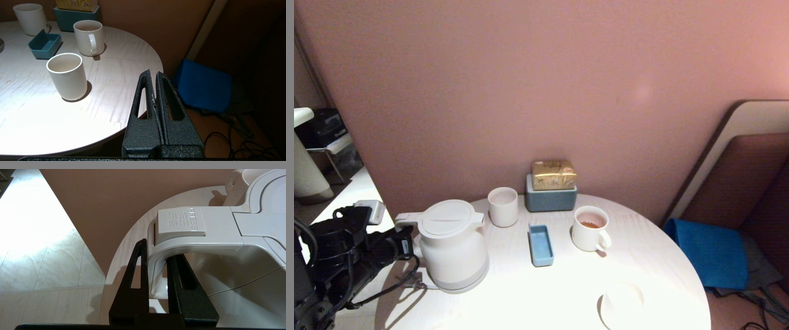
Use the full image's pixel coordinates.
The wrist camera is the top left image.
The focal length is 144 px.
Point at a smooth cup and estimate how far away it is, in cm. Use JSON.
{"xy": [66, 76], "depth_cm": 30.2}
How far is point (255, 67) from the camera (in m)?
0.734
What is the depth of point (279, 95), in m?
0.635
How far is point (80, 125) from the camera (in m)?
0.322
